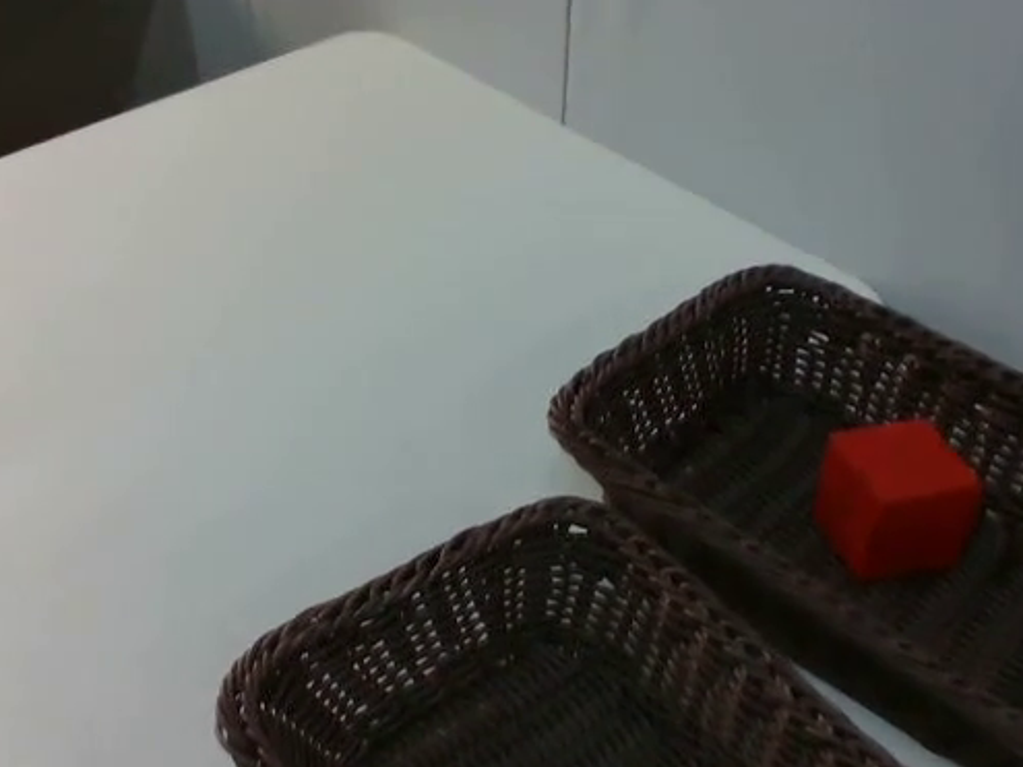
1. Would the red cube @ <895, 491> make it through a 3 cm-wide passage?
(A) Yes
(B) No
B
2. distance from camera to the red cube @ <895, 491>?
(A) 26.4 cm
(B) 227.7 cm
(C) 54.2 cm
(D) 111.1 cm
C
